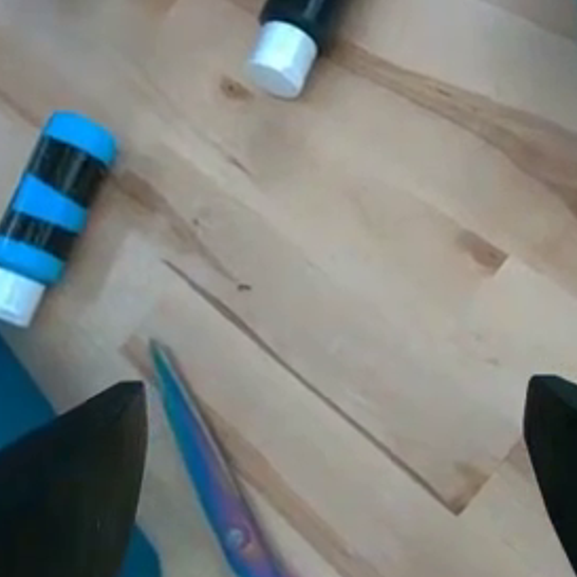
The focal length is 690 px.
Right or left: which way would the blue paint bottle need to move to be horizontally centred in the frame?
Right.

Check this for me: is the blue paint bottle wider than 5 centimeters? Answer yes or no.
No.

